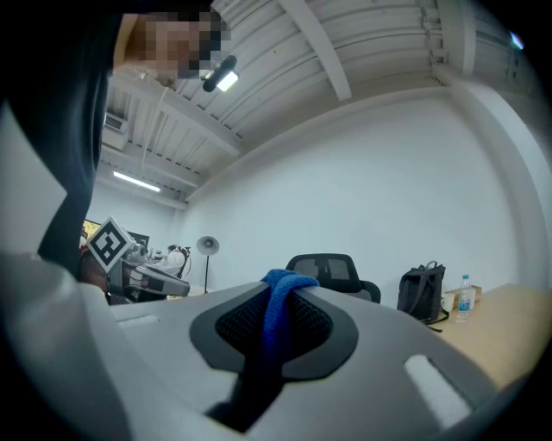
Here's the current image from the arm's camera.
Question: Is the point at (181, 256) more distant from the camera than 3ft? Answer in JSON.
Answer: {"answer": true}

Question: Tell me if the point at (172, 132) is farther away than the point at (277, 263). Answer in JSON.
Answer: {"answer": true}

Question: Estimate the distance that separates the point at (277, 263) and the point at (279, 151). (in feet) Answer in JSON.
Answer: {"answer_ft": 4}

Question: By what amount is the point at (165, 213) deeper than the point at (271, 177)? (in feet) Answer in JSON.
Answer: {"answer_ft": 5}

Question: which one closer to camera, the point at (194, 215) or the point at (279, 151)? Answer in JSON.
Answer: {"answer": "point at (279, 151)"}

Question: What distance separates the point at (165, 213) from the point at (194, 215)? (in feet) Answer in JSON.
Answer: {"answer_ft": 5}

